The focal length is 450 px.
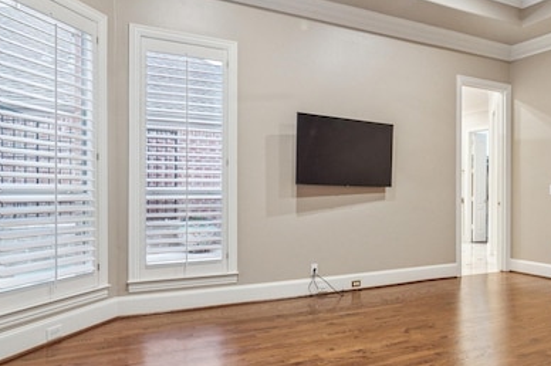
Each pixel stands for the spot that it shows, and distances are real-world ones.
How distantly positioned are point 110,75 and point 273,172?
1.61 meters

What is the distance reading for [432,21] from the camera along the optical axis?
4985mm

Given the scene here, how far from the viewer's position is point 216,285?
13.5 feet

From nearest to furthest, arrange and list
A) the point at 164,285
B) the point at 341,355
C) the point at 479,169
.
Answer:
1. the point at 341,355
2. the point at 164,285
3. the point at 479,169

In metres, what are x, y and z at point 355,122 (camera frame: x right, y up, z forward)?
(0.86, 0.63, 4.66)

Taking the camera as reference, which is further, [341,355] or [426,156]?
[426,156]

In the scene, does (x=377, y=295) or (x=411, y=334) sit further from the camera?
(x=377, y=295)

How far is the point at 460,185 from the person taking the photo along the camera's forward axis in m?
5.39

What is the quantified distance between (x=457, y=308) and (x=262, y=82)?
9.14 feet

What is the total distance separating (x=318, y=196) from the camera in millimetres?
4545

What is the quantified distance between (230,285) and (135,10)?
250cm

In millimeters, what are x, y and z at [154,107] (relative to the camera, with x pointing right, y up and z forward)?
(-1001, 633, 3897)

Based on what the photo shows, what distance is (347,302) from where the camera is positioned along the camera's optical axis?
4.22 metres

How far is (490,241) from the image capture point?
6.27 meters

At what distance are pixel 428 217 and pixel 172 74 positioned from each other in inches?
128

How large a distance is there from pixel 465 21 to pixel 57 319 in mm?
4897

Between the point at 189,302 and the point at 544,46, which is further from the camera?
the point at 544,46

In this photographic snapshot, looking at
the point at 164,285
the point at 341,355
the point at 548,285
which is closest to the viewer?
the point at 341,355

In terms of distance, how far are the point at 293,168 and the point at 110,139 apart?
5.42 feet

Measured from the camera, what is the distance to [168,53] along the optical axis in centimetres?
396

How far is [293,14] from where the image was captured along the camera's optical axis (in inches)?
176

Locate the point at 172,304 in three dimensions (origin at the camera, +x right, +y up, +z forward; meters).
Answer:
(-0.88, -1.06, 3.95)

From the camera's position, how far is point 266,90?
434 cm
